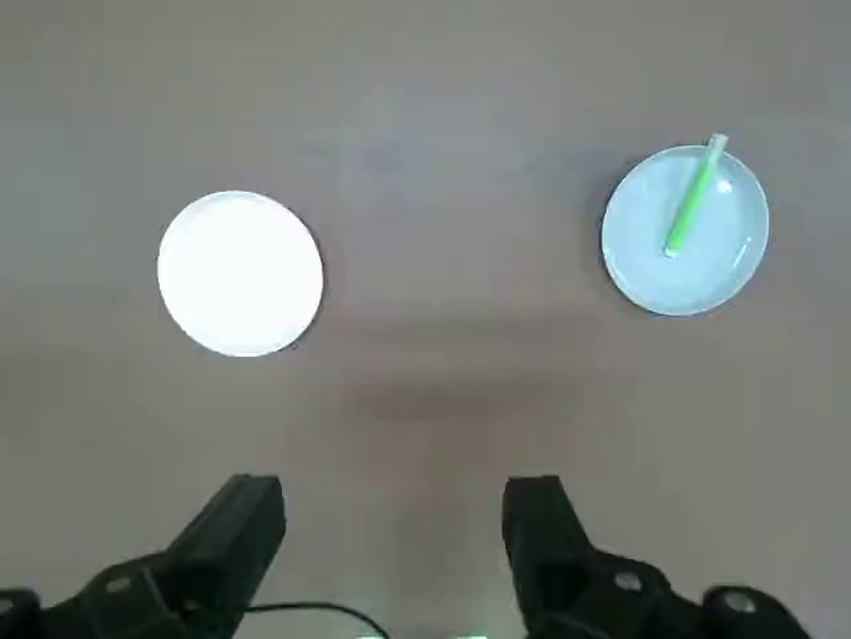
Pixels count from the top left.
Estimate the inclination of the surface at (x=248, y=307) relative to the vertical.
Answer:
around 89°
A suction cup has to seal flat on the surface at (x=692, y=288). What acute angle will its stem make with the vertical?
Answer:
around 8°
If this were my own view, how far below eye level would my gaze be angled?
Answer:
around 81°
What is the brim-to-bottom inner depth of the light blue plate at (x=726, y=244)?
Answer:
around 1.1 centimeters
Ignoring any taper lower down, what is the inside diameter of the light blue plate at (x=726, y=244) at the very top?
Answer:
around 17.1 centimeters
